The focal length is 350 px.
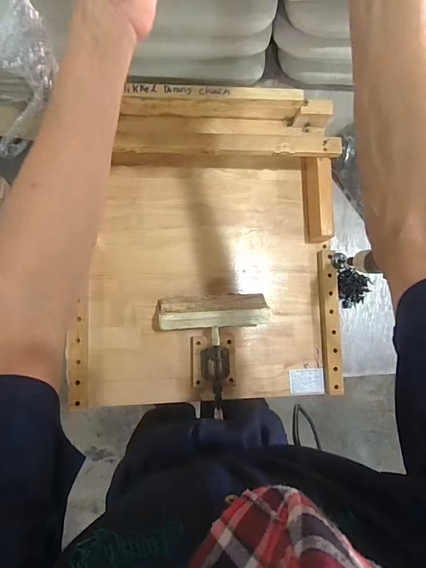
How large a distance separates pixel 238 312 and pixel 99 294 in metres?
0.277

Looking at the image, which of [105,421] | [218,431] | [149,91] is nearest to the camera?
[218,431]

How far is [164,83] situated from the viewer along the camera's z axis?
26.39 inches

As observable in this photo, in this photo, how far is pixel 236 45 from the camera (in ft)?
2.199

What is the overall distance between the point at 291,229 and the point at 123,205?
359 millimetres

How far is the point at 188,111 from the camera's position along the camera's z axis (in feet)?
2.325

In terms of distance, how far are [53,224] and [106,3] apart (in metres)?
0.171

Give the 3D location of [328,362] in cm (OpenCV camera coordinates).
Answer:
(23.7, 16.1, 71.3)

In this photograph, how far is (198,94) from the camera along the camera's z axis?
0.686 meters

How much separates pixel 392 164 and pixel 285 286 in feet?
1.564

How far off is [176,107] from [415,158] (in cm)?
55.7

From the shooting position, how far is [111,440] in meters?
1.363

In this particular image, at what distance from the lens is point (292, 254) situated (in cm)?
74.7

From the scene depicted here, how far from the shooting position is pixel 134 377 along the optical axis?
68.2cm

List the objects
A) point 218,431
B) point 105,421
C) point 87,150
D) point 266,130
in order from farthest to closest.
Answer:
point 105,421
point 266,130
point 218,431
point 87,150

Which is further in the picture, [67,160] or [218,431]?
[218,431]

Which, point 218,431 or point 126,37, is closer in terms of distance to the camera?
point 126,37

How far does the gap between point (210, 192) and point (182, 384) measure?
39.6 cm

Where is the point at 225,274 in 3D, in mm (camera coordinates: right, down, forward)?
(26, -19, 728)

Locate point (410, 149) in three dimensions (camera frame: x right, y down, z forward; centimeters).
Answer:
(15.1, -10.3, 26.6)

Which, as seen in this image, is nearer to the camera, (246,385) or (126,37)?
(126,37)

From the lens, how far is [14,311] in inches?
9.77

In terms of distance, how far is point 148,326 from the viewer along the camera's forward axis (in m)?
0.698
